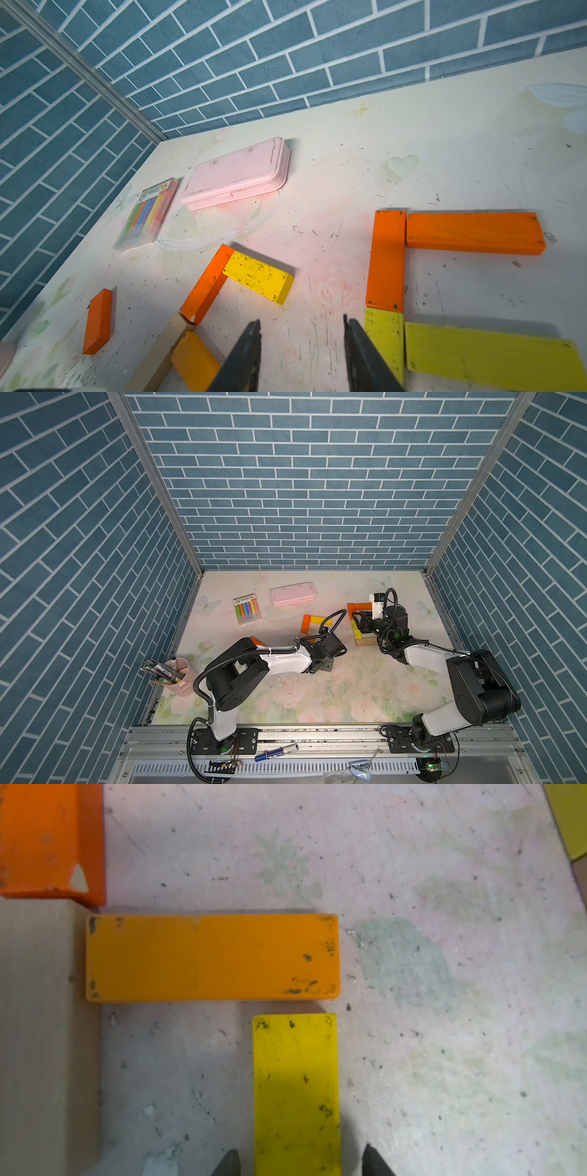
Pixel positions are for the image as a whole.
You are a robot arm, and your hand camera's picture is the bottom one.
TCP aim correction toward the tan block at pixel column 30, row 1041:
Left by 3.4 inches / up by 1.7 inches
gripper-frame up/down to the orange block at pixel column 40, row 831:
Up by 3.9 inches
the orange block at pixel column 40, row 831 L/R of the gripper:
Left
